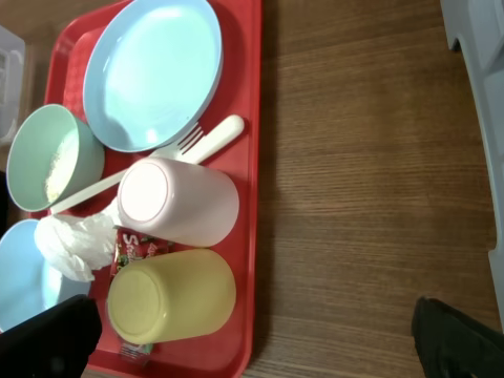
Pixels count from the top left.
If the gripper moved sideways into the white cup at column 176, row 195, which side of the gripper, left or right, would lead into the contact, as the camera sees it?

left

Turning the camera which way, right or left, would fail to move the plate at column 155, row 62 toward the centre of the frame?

right

